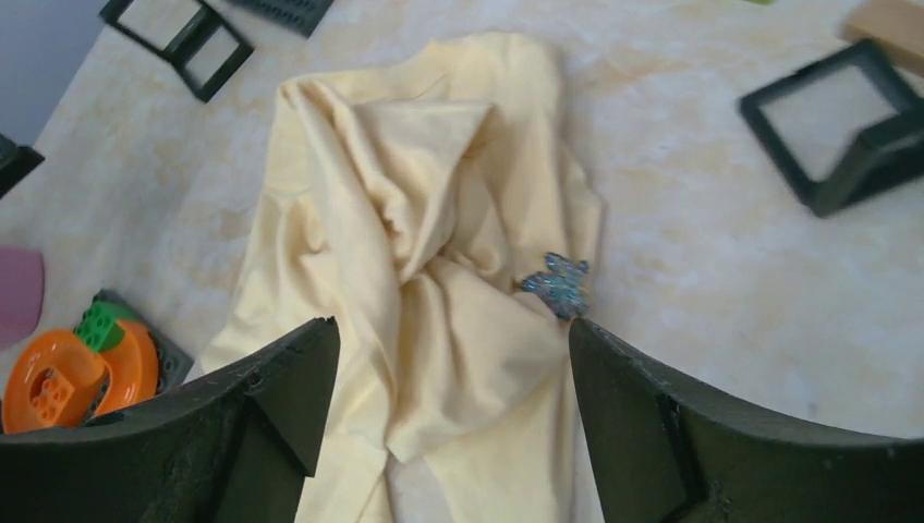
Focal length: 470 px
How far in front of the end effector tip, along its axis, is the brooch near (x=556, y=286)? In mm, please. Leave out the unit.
80

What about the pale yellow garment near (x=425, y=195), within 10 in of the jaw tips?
Yes

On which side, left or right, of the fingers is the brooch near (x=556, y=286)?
right

